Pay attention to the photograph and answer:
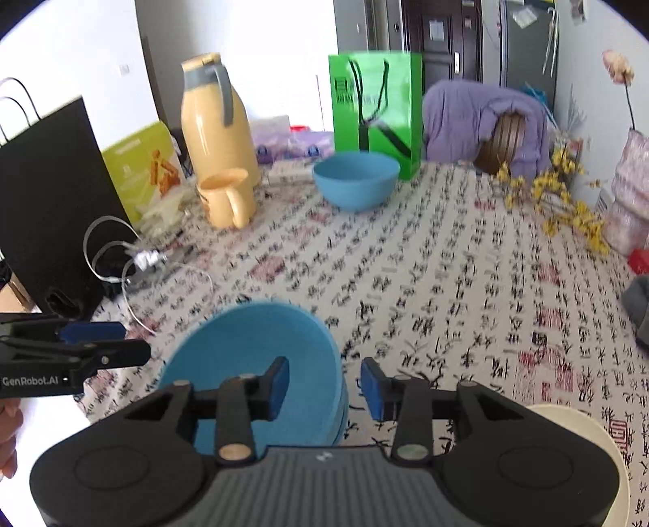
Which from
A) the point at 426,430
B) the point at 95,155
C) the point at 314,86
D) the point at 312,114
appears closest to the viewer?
the point at 426,430

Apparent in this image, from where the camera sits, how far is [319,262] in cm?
41.1

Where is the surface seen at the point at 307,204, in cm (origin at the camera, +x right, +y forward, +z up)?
(-3.3, 53.2, 16.0)

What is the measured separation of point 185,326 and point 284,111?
9.972ft

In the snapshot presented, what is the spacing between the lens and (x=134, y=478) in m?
0.041

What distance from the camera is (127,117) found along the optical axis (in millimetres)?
1898

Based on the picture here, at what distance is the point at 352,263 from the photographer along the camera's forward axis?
405 mm

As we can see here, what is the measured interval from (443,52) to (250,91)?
2.901 meters

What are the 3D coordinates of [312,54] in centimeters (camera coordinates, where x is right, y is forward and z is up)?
(-11.9, 214.1, 220.1)

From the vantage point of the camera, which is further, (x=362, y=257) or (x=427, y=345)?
(x=362, y=257)

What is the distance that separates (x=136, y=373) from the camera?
29.9 centimetres

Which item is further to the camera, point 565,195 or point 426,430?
point 565,195

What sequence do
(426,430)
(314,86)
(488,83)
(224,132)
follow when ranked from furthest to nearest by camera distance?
(488,83) → (314,86) → (224,132) → (426,430)

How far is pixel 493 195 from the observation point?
0.518 metres

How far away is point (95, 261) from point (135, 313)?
143 millimetres

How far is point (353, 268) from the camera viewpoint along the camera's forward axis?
39.7cm

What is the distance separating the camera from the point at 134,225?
529 millimetres

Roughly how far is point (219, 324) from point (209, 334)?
12 mm

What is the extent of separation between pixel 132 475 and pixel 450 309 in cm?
34.1

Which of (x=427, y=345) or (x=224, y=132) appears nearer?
(x=427, y=345)

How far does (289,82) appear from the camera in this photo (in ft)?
7.988

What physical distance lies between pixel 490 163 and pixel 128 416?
125.1 centimetres

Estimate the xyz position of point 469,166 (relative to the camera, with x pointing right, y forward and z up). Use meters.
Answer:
(0.512, 0.920, 0.449)
